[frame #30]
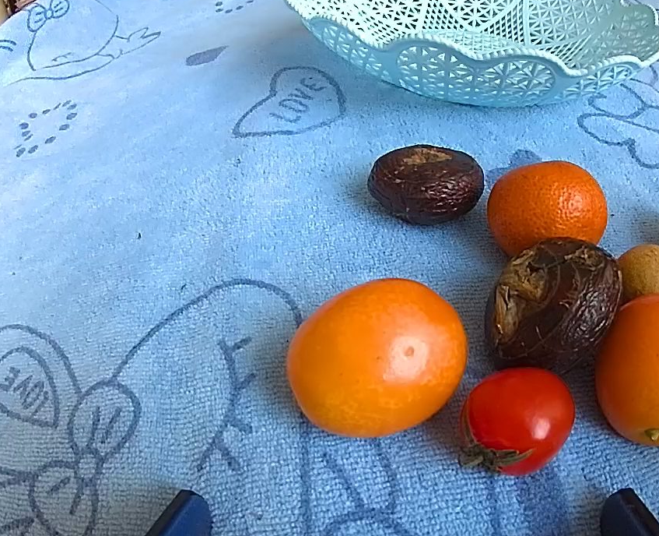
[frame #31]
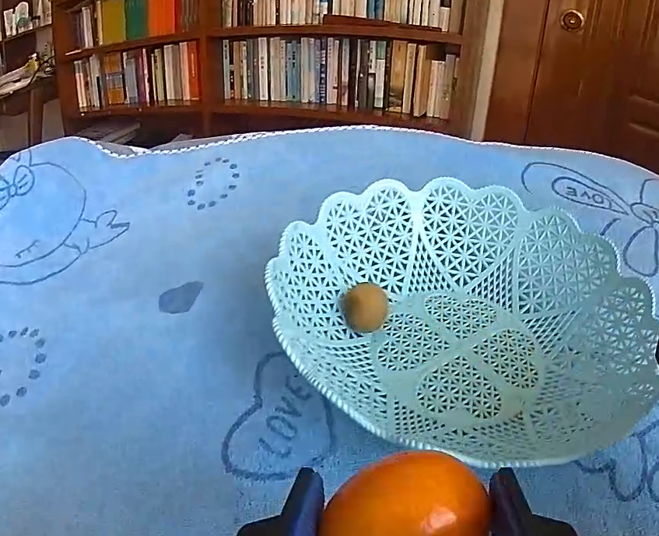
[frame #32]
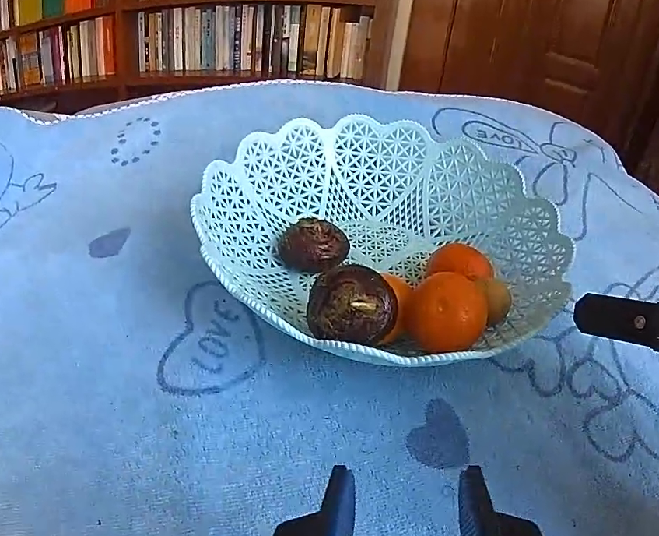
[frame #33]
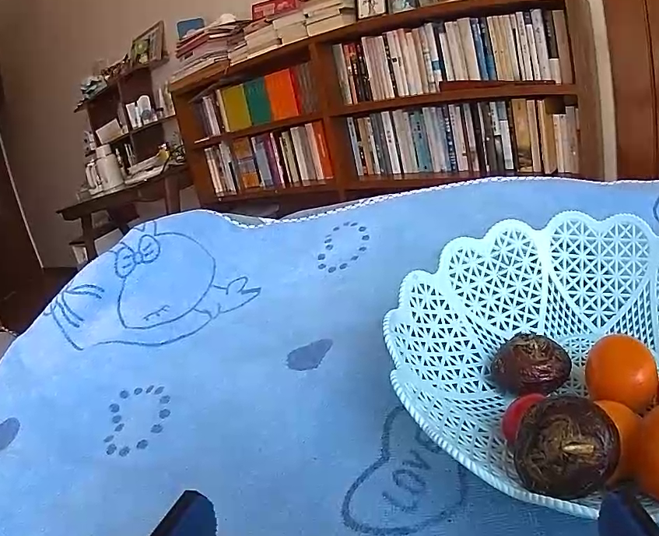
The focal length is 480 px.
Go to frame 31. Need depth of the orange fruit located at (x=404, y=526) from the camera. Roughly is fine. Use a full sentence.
Seen from the camera, the orange fruit located at (x=404, y=526) lies at a depth of 9 cm.
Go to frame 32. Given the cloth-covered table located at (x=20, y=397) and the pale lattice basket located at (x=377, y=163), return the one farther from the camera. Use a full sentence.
Looking at the cloth-covered table located at (x=20, y=397) and the pale lattice basket located at (x=377, y=163), the one further back is the pale lattice basket.
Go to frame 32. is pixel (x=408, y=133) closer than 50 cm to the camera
yes
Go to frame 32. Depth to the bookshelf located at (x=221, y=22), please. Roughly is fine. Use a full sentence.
The z-distance from the camera to the bookshelf located at (x=221, y=22) is 130 cm.
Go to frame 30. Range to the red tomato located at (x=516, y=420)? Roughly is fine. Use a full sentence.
From the look of it, the red tomato located at (x=516, y=420) is 9 cm from the camera.
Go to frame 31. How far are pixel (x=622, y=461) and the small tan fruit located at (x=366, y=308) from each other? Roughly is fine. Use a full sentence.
A string stretched from pixel (x=622, y=461) to the small tan fruit located at (x=366, y=308) would measure 17 cm.
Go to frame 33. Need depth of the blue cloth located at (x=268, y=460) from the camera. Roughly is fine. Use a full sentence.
The blue cloth located at (x=268, y=460) lies at roughly 24 cm from the camera.
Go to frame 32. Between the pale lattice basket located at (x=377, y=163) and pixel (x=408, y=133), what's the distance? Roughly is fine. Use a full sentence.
The 3D distance between the pale lattice basket located at (x=377, y=163) and pixel (x=408, y=133) comes to 3 cm.
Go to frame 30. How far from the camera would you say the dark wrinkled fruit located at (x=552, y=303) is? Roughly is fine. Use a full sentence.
The range from the camera to the dark wrinkled fruit located at (x=552, y=303) is 11 cm.
